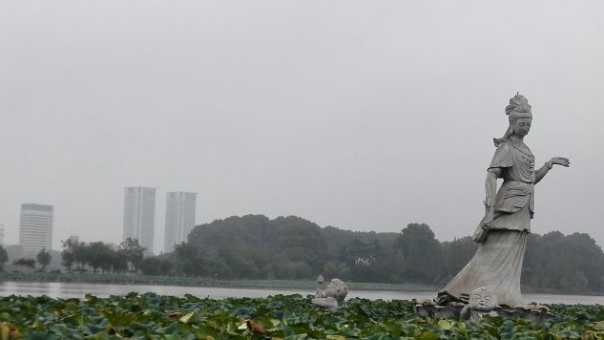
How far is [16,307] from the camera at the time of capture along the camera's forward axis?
768cm

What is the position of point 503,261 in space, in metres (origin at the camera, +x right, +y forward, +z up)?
(2.89, 9.83, -1.30)

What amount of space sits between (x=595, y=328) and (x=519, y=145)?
3389mm

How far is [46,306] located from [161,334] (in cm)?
383

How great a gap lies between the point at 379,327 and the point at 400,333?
33 cm

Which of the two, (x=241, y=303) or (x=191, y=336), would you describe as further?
(x=241, y=303)

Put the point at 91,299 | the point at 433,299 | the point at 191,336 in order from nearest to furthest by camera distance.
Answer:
the point at 191,336 → the point at 91,299 → the point at 433,299

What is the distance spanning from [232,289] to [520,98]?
1923 centimetres

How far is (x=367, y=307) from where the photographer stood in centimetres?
1017

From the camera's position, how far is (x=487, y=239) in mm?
10072

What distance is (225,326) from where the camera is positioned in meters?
5.73

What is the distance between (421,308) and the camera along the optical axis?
10.0m

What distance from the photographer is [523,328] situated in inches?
273

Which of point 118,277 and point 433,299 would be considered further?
point 118,277

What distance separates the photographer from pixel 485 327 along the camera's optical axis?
266 inches

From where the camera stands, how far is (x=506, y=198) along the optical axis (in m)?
9.89

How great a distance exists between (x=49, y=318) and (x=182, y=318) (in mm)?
1119

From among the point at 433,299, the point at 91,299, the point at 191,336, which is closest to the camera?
the point at 191,336

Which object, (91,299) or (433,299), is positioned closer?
(91,299)

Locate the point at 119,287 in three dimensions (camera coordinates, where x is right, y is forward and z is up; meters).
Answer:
(-6.04, 24.90, -4.03)

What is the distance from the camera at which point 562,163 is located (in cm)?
985

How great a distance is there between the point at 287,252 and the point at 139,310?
129ft

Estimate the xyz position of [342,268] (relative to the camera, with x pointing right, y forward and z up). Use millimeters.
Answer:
(2273, 39573, -5551)
